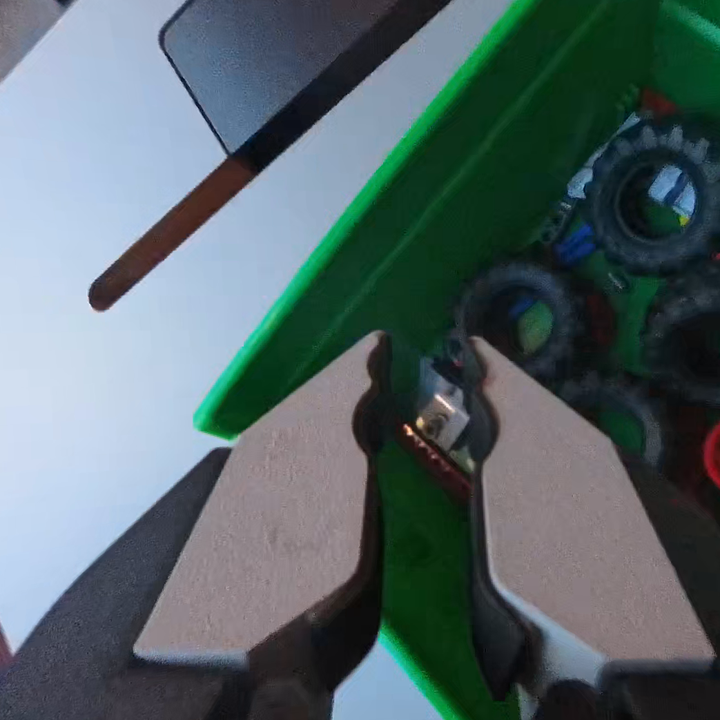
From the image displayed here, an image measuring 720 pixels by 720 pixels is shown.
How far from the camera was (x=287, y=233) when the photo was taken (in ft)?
0.976

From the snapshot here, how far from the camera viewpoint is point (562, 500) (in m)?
0.080

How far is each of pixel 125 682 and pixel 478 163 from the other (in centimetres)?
16.7

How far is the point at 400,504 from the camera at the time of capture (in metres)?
0.209

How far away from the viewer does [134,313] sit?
0.333m

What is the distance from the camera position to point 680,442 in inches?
7.60

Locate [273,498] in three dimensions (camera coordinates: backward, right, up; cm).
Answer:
(-8.6, -1.2, -2.2)

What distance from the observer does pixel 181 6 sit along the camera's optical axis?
13.49 inches

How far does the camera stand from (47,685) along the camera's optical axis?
0.064 metres

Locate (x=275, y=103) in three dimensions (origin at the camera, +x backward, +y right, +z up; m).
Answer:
(-0.309, -0.041, 0.133)

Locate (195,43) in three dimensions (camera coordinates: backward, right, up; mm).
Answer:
(-335, -86, 173)

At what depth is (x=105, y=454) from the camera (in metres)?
0.330

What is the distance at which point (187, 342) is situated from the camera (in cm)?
31.6
